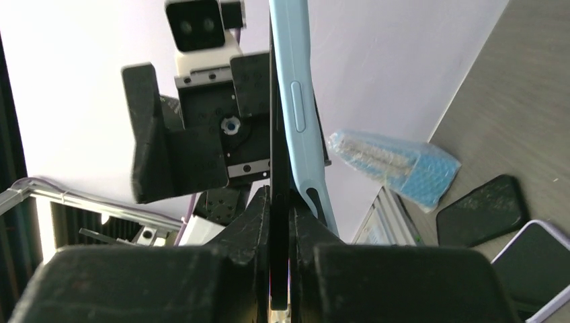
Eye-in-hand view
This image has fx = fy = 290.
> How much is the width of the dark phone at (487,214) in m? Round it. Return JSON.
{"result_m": 0.07}
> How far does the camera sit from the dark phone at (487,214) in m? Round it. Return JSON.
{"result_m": 0.39}
